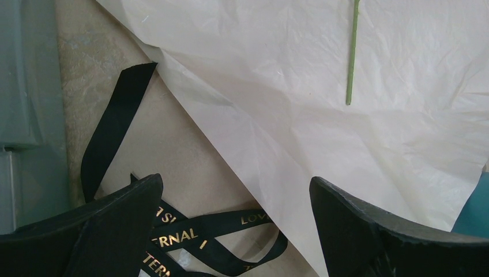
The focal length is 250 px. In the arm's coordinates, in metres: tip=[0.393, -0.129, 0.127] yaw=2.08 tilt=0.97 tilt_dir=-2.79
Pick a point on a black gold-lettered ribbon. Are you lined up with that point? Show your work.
Black gold-lettered ribbon: pixel (180, 232)
Spot straight below the gripper: (214, 174)
Error right in the picture ≈ -0.033 m
Error up in the picture ≈ -0.055 m
Picture right, in the arm's axes = (cos(yaw), sin(yaw)) = (cos(2.08), sin(2.08)) = (-0.487, 0.873)
Picture up, in the arm's axes = (-sin(yaw), cos(yaw)) = (-0.873, -0.487)
Move = error right × picture right + error up × picture up = -0.033 × (-0.487, 0.873) + (-0.055) × (-0.873, -0.487) = (0.064, -0.002) m
Goal = tip + move = (0.393, -0.129) + (0.064, -0.002) = (0.457, -0.131) m
Length of the move = √(0.064² + (-0.002)²) = 0.064 m
Lined up (within 0.02 m)? 0.064 ≥ 0.02, so no
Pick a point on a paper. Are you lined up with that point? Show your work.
Paper: pixel (250, 56)
Spot straight below the gripper: (214, 174)
Error right in the picture ≈ 0.036 m
Error up in the picture ≈ 0.130 m
Picture right, in the arm's axes = (cos(yaw), sin(yaw)) = (cos(2.08), sin(2.08)) = (-0.487, 0.873)
Picture up, in the arm's axes = (-sin(yaw), cos(yaw)) = (-0.873, -0.487)
Move = error right × picture right + error up × picture up = 0.036 × (-0.487, 0.873) + 0.130 × (-0.873, -0.487) = (-0.131, -0.032) m
Goal = tip + move = (0.393, -0.129) + (-0.131, -0.032) = (0.262, -0.161) m
Length of the move = √((-0.131)² + (-0.032)²) = 0.135 m
Lined up (within 0.02 m)? 0.135 ≥ 0.02, so no
